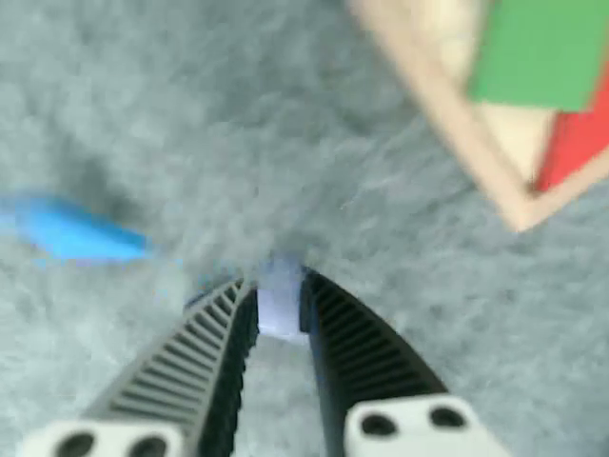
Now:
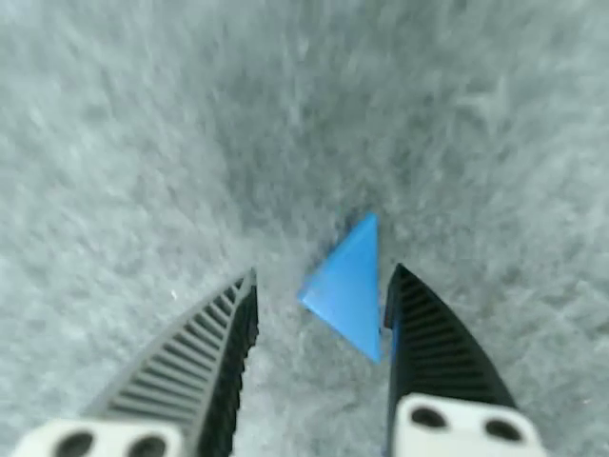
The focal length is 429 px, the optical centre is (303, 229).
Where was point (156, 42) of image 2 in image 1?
out of view
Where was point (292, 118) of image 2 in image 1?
out of view
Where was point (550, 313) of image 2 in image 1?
[266, 139]
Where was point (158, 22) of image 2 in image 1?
out of view
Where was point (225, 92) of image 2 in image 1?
out of view
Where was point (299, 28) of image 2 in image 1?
out of view
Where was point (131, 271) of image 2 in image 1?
out of view
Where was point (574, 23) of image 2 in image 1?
out of view
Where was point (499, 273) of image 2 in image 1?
[202, 120]
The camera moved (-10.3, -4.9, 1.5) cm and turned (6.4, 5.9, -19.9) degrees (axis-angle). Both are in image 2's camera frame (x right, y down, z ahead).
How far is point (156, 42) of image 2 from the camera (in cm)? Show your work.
Match in image 1: out of view, so can't triangulate
Depth by eye ~ 12.0 cm
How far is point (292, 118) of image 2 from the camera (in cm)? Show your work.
Match in image 1: out of view, so can't triangulate
Depth by eye ~ 12.6 cm
